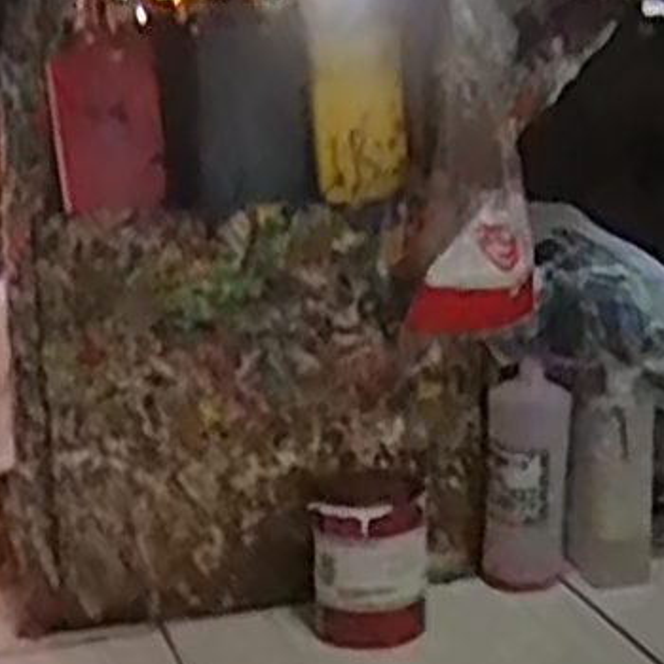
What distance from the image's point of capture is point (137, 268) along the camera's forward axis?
132.0 cm

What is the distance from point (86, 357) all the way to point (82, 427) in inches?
2.78

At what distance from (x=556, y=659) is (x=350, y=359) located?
1.168 feet

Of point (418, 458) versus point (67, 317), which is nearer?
point (67, 317)

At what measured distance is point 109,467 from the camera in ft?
4.497

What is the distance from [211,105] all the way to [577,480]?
1.762 ft

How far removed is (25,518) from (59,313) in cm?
21.1

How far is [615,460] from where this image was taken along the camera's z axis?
1.451m

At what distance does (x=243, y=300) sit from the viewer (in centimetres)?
135.9

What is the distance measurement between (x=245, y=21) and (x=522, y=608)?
638 mm

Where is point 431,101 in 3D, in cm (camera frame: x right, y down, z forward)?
(9.9, -22.7, 139.3)

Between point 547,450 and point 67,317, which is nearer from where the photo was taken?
point 67,317

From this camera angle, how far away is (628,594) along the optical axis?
4.632ft

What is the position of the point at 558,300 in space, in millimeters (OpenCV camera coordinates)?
(232, -32, 1432)

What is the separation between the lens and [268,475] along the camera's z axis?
1418 mm

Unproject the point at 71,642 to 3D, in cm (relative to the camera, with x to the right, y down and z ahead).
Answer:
(-25.4, 30.3, 139.6)

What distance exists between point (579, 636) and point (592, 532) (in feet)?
0.487

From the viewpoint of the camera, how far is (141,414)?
136.0 centimetres

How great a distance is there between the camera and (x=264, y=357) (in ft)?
4.546

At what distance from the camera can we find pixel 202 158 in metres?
1.430
